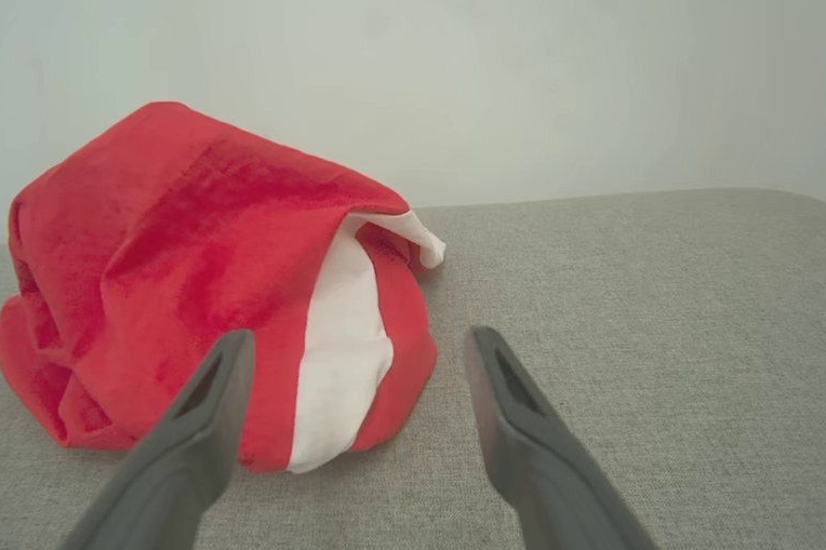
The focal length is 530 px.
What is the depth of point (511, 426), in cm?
8.4
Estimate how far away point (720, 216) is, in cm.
38.8
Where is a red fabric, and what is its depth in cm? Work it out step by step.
Position in the image: (173, 228)
Edges: (117, 448), (239, 129)
Apparent span = sqrt((239 - 117)^2 + (448 - 129)^2) = 342 px
Physical span: about 14.2 cm
Depth = focal length * physical span / apparent span = 530 * 14.2 / 342 = 22.0 cm
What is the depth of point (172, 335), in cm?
19.8
